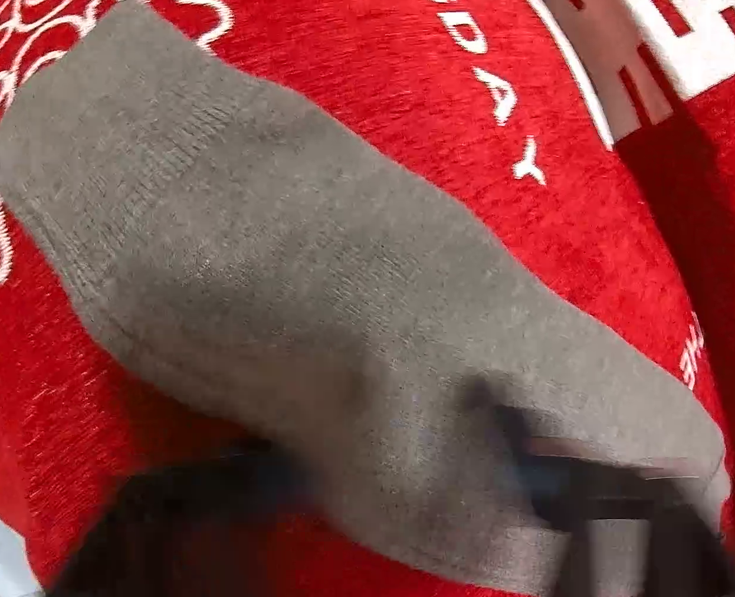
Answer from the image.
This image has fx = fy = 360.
Looking through the camera, the surface at <714, 207> is about 20.0 cm away.
Looking through the camera, the surface at <695, 104> is about 17.6 cm away.
Looking through the camera, the surface at <639, 10> is about 16.8 cm away.
Looking through the camera, the surface at <717, 272> is about 21.9 cm away.
